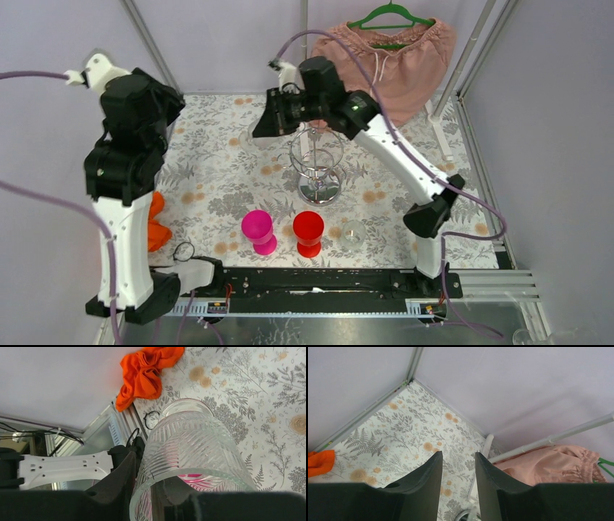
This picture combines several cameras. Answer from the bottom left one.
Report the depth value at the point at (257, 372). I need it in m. approximately 0.466 metres
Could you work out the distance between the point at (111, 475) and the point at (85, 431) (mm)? approximately 807 millimetres
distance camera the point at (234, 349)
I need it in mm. approximately 510 millimetres
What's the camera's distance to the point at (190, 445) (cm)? approximately 10.7 centimetres
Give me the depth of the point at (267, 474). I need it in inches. approximately 16.6 inches
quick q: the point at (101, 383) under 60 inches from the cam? yes
